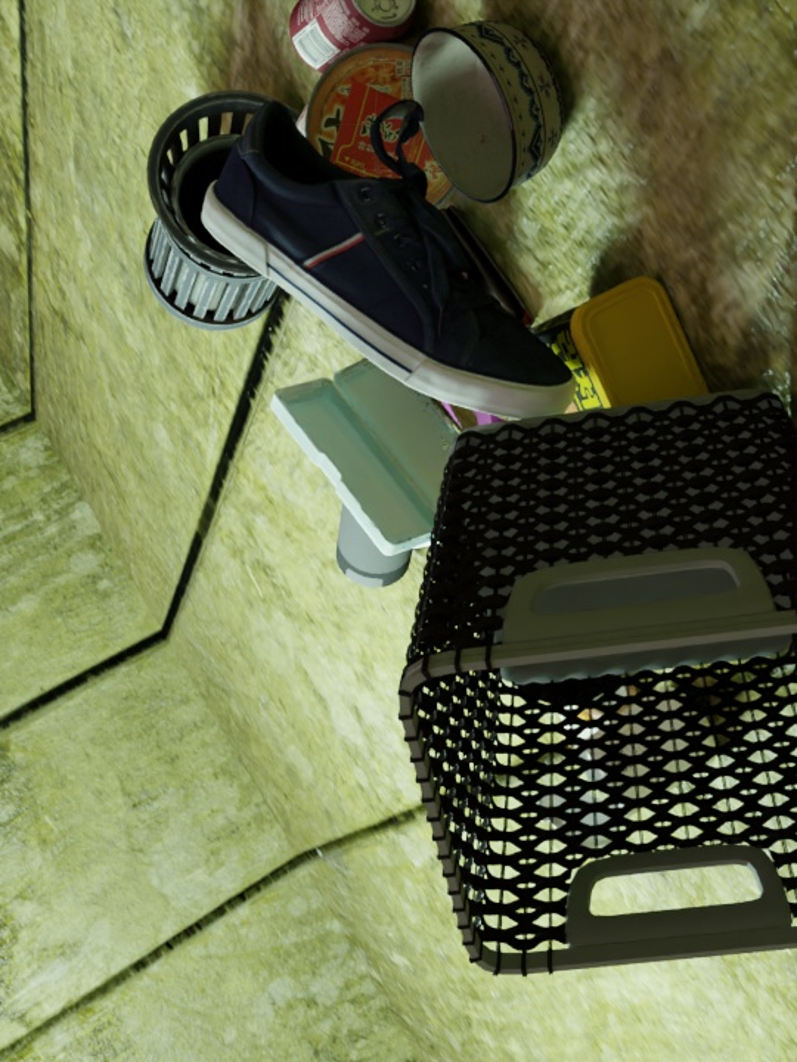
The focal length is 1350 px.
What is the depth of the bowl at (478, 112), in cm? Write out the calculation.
Edge pixels: (486, 21), (486, 203)
True size ≈ 12.1 cm
Size in the image = 203 - 21 = 182 px
Distance from the camera = focal length * true size / size in the image = 1350 * 12.1 / 182 = 89.8 cm
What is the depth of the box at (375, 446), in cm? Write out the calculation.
Edge pixels: (302, 382), (426, 546)
True size ≈ 18.8 cm
Size in the image = sqrt((426 - 302)^2 + (546 - 382)^2) = 206 px
Distance from the camera = focal length * true size / size in the image = 1350 * 18.8 / 206 = 123.2 cm
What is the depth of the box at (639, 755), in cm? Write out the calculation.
Edge pixels: (515, 765), (736, 765)
True size ≈ 18.3 cm
Size in the image = 736 - 515 = 221 px
Distance from the camera = focal length * true size / size in the image = 1350 * 18.3 / 221 = 111.8 cm
